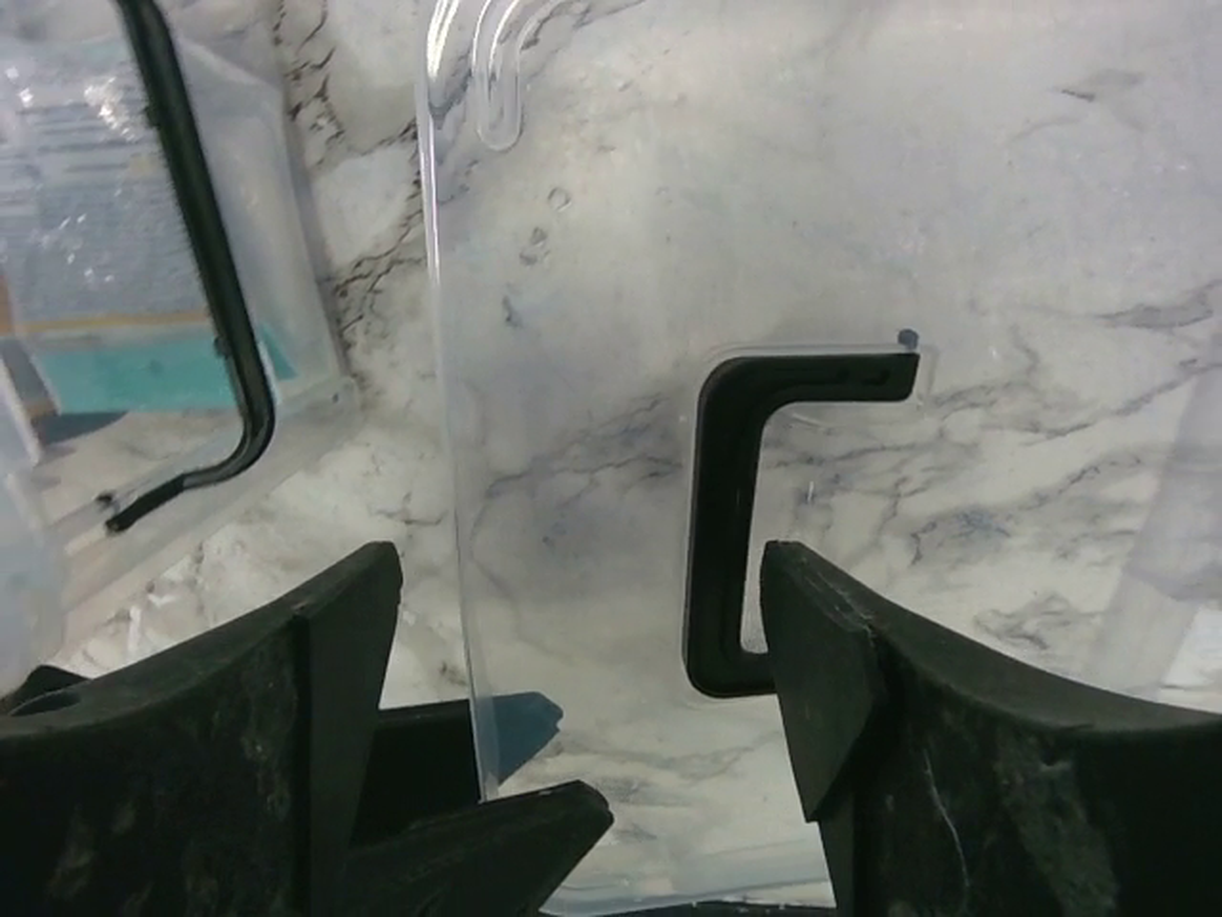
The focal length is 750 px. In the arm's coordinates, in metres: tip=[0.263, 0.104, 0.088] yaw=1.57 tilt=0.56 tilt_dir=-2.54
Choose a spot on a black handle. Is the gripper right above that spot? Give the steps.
Black handle: at (745, 390)
Spot straight below the gripper: (675, 419)
Error right in the picture ≈ 0.020 m
Error up in the picture ≈ 0.012 m
Picture right, in the arm's axes = (cos(yaw), sin(yaw)) = (cos(1.57), sin(1.57)) = (0.001, 1.000)
Picture up, in the arm's axes = (-sin(yaw), cos(yaw)) = (-1.000, 0.001)
Move = error right * picture right + error up * picture up = 0.020 * (0.001, 1.000) + 0.012 * (-1.000, 0.001) = (-0.012, 0.020) m
New position = tip + move = (0.263, 0.104) + (-0.012, 0.020) = (0.251, 0.124) m
Length of the move = sqrt((-0.012)^2 + 0.020^2) = 0.023 m
Lined up (within 0.02 m)? 0.023 >= 0.02, so no
